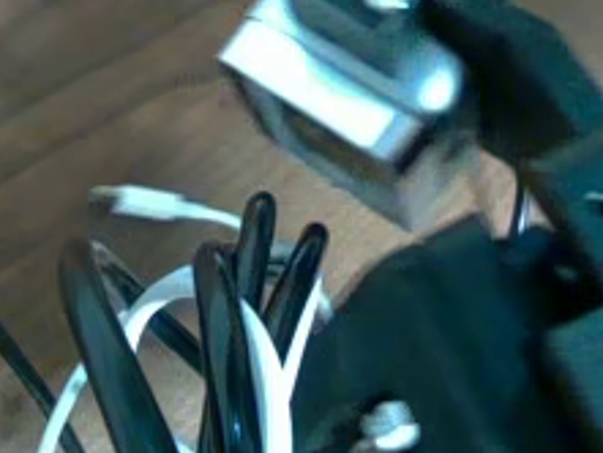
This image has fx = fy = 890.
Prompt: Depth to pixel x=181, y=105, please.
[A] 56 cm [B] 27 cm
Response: [B]

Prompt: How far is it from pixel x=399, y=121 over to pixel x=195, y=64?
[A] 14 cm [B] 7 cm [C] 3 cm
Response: [A]

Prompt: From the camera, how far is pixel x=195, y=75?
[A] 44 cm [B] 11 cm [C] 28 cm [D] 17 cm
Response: [C]

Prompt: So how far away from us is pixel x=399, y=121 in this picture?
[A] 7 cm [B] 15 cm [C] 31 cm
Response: [B]

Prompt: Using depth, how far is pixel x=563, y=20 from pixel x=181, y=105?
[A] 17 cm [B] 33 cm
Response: [A]

